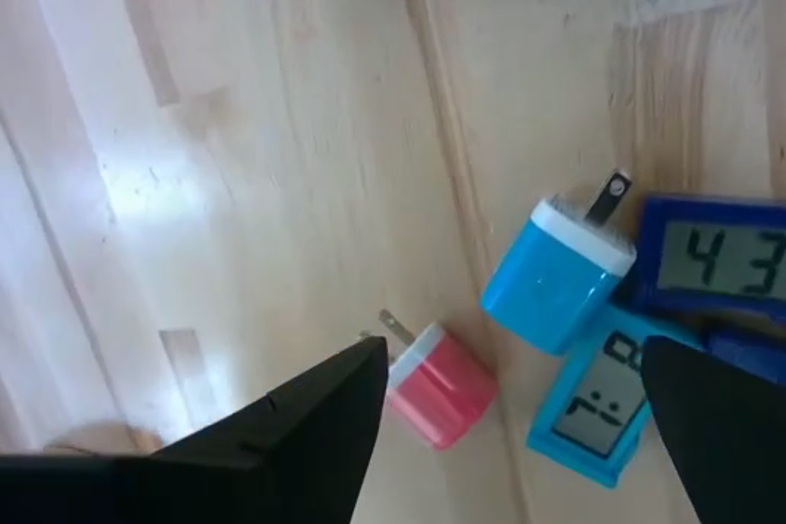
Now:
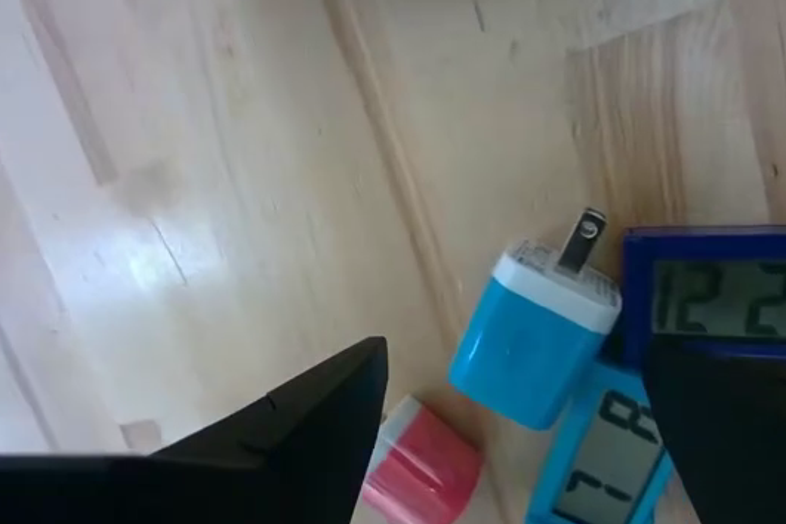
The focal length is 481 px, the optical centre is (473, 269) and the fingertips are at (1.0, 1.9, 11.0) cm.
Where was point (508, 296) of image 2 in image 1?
[541, 236]
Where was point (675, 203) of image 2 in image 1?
[692, 171]
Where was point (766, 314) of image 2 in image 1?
[756, 275]
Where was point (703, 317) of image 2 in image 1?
[703, 272]
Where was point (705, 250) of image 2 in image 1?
[712, 216]
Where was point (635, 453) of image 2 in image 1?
[629, 386]
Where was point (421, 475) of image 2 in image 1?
[442, 388]
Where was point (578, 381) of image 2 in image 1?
[590, 317]
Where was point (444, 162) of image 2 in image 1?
[492, 117]
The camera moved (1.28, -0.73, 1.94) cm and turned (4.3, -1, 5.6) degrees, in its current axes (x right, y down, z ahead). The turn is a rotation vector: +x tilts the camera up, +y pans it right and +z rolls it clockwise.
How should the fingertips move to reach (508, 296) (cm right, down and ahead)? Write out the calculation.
In image 1: (541, 236)
Lens distortion: small
Without the rotation = (541, 236) rotated by (-4.3, 1, -5.6) degrees = (548, 265)
Parallax in x = 548 − 508 = 40 px
Pixels from centre = 548 − 473 = 75 px
Depth = (focal length × move right − pixels from centre × move ahead) / parallax = (481 × 1.28 − 75 × 1.94) / 40 = (615.68 − 145.5) / 40 = 470.18 / 40 = 11.8 cm
Right of the camera = (x − centre x) × depth / focal length = (508 − 473) × 11.8 / 481 = 0.9 cm
Down from the camera = (y − centre y) × depth / focal length = (296 − 269) × 11.8 / 481 = 0.7 cm
Offset = (right, down, depth) − fingertips = (0.9, 0.7, 11.8) − (1.0, 1.9, 11.0) = (-0.1, -1.2, 0.8) cm
Would closing now pinch that exact spot? maybe
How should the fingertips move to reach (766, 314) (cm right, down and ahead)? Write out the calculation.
In image 1: (756, 275)
Lens distortion: small
Without the rotation = (756, 275) rotated by (-4.3, 1, -5.6) degrees = (769, 283)
Parallax in y = 283 − 314 = -31 px
Pixels from centre = 283 − 269 = 14 px
Depth = (focal length × move down − pixels from centre × move ahead) / parallax = (481 × (-0.73) − 14 × 1.94) / (-31) = (-351.13 − 27.16) / (-31) = -378.29 / (-31) = 12.2 cm
Right of the camera = (x − centre x) × depth / focal length = (766 − 473) × 12.2 / 481 = 7.4 cm
Down from the camera = (y − centre y) × depth / focal length = (314 − 269) × 12.2 / 481 = 1.1 cm
Offset = (right, down, depth) − fingertips = (7.4, 1.1, 12.2) − (1.0, 1.9, 11.0) = (6.4, -0.8, 1.2) cm
Would closing now pinch that exact spot? no
